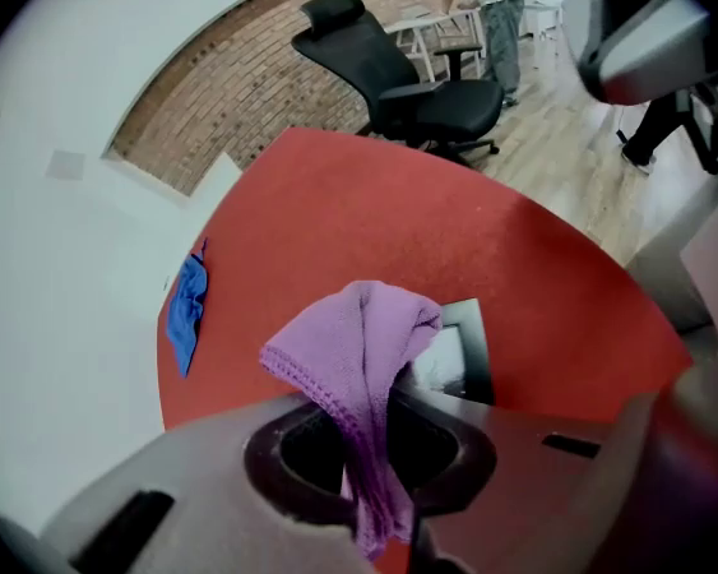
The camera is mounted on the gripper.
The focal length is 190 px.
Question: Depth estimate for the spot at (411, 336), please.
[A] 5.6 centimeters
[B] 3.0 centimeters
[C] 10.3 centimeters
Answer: C

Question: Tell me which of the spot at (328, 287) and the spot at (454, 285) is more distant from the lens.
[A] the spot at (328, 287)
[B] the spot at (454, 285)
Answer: A

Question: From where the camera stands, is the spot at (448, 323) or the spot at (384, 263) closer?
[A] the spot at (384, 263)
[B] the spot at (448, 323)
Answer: B

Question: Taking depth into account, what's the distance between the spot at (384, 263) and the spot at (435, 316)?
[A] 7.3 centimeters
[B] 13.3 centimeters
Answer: A

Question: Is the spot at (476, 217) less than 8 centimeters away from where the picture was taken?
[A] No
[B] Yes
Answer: A

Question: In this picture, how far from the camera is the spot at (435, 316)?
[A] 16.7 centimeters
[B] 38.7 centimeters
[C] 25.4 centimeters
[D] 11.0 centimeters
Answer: D

